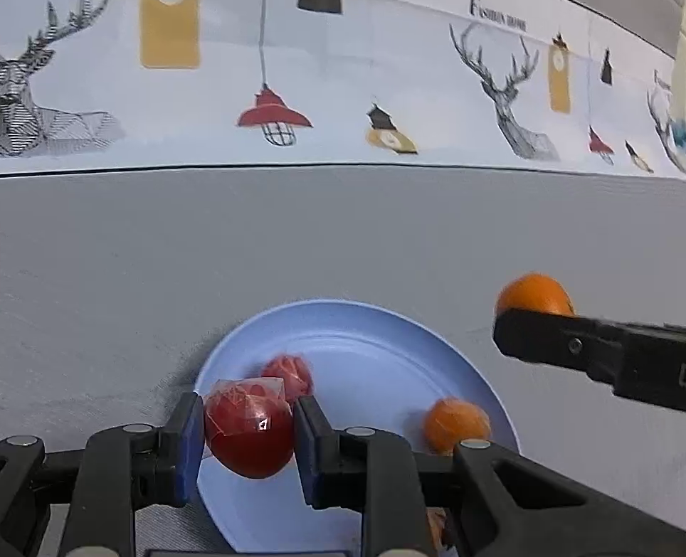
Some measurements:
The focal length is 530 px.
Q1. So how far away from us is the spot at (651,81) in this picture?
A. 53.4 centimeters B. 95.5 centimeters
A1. B

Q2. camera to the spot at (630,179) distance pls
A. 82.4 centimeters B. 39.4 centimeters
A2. A

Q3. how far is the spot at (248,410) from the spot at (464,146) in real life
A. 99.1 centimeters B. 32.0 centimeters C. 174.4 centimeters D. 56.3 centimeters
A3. D

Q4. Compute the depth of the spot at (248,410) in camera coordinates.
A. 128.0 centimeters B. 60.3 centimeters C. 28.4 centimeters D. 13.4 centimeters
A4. D

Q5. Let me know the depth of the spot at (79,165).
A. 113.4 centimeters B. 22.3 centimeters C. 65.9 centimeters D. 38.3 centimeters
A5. D

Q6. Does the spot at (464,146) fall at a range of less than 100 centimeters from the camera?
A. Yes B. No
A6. A

